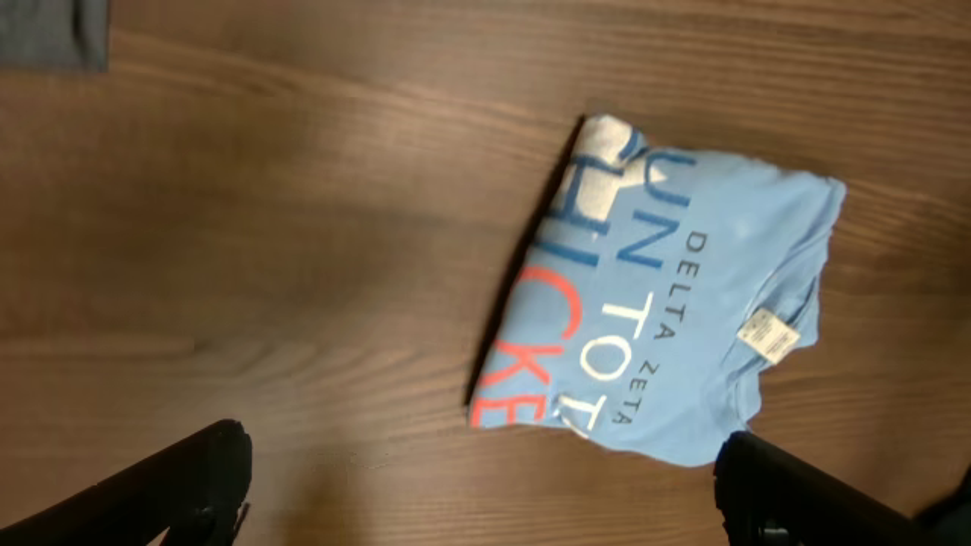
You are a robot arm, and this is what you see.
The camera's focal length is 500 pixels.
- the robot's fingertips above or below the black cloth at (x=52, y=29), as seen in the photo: below
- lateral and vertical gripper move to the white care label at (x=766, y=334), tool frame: 19.1 cm right, 11.3 cm down
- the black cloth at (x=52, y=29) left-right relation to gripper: left
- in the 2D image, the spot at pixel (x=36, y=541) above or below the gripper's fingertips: below
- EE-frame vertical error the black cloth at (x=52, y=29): 7.4 cm up
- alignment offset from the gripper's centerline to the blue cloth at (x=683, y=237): 12.1 cm right, 4.1 cm down
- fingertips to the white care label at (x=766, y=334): 30.8 cm
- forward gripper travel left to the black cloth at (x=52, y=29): 18.2 cm
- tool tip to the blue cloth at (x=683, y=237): 24.8 cm
